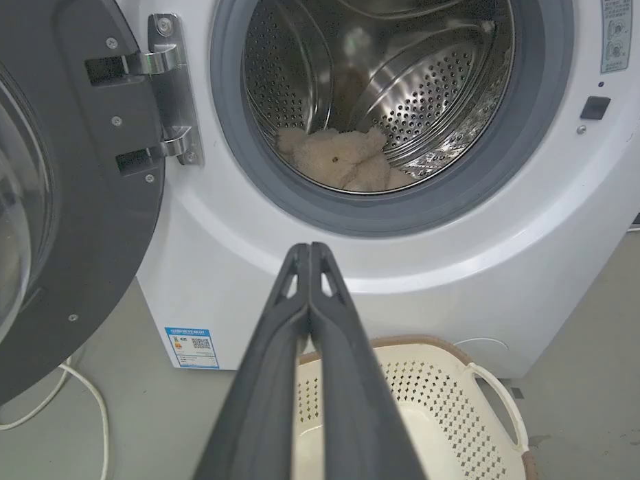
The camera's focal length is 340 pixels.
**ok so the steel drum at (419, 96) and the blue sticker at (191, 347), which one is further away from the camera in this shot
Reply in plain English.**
When the steel drum at (419, 96) and the blue sticker at (191, 347) are compared by camera distance, the farther is the steel drum.

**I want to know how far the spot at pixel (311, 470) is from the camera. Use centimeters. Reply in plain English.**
In camera coordinates, the spot at pixel (311, 470) has a depth of 48.0 cm.

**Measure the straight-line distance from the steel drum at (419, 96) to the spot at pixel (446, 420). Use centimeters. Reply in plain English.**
From the steel drum at (419, 96) to the spot at pixel (446, 420) it is 60.4 cm.

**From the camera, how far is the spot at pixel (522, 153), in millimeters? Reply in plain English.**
The depth of the spot at pixel (522, 153) is 350 mm.

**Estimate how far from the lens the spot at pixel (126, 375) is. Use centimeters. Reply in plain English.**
From the viewpoint of this photo, the spot at pixel (126, 375) is 60.3 cm away.

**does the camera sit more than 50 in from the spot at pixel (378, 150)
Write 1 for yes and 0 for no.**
0

